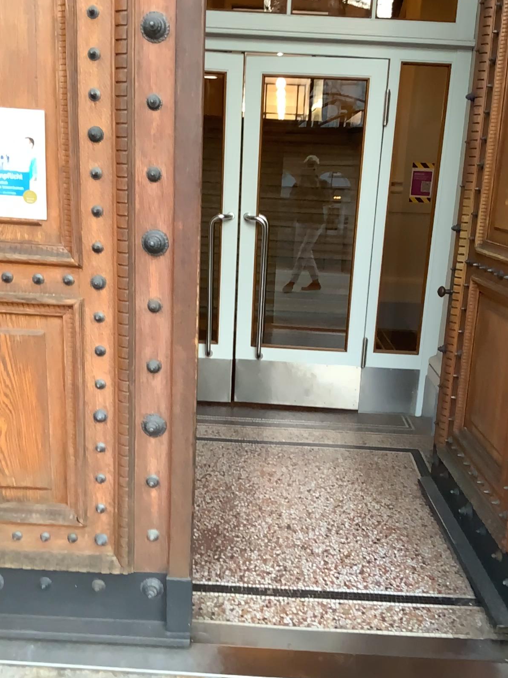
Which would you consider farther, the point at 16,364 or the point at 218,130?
the point at 218,130

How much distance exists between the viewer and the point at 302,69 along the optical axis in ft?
13.2

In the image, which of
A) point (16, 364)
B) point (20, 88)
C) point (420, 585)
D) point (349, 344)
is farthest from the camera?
point (349, 344)

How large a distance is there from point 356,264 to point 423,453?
49.6 inches

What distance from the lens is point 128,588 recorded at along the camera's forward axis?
228 cm

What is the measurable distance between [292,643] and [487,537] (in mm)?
901

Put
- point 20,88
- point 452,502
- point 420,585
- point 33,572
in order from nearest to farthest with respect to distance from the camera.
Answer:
point 20,88 → point 33,572 → point 420,585 → point 452,502

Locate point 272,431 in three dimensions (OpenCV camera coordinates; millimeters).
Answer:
(115, 557, 4118)

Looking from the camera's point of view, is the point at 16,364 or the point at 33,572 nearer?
the point at 16,364

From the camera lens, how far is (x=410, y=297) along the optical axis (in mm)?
4345

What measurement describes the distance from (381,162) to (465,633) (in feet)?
8.95

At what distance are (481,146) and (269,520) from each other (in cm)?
189

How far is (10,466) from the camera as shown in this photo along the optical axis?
2211mm

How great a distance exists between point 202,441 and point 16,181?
2.22 m

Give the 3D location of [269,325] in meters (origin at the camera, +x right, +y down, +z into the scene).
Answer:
(0.10, -0.09, 4.44)

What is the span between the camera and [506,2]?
8.75 ft

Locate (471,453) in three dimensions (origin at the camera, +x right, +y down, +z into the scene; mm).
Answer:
(936, 494, 2915)

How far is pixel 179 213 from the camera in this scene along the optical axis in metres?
1.91

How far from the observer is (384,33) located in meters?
3.94

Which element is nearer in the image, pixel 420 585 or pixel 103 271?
pixel 103 271

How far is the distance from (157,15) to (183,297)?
75 centimetres

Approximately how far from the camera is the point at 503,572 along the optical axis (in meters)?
2.51

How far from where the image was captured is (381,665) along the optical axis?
87.2 inches
